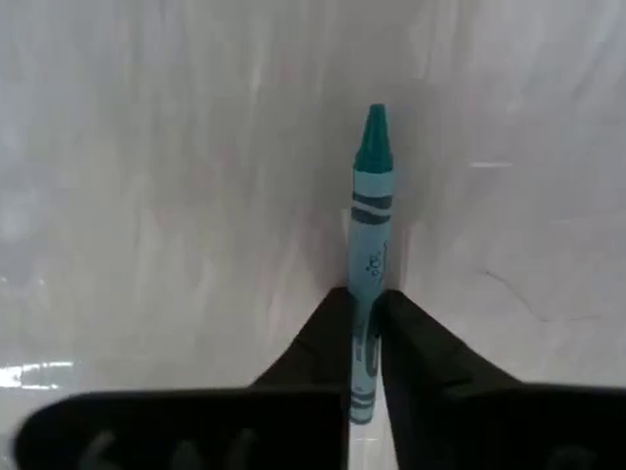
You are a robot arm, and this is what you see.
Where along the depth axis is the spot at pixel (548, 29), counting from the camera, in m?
Depth: 0.072 metres.

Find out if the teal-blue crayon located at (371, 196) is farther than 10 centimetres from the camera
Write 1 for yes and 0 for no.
0

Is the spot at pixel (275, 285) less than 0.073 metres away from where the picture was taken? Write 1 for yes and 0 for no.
0

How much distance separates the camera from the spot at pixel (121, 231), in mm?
Depth: 90 millimetres.

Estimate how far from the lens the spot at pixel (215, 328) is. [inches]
Somewhere near 4.0 inches.

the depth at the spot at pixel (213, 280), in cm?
The depth is 9.6 centimetres.

